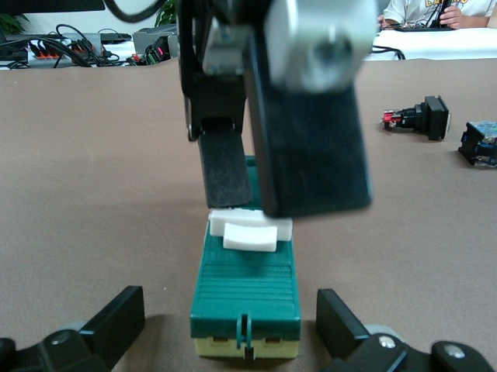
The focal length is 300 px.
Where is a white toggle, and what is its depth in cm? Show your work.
Position in the image: (250, 230)
Opposite edges: (223, 236), (276, 239)
Size in pixels = √((276 - 223)² + (239 - 236)²) = 53 px
Physical size ≈ 2.3 cm
Distance = focal length × physical size / size in pixels = 300 × 2.3 / 53 = 13.0 cm
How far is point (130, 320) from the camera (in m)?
0.136
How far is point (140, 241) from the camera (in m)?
0.194
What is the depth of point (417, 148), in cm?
29.7
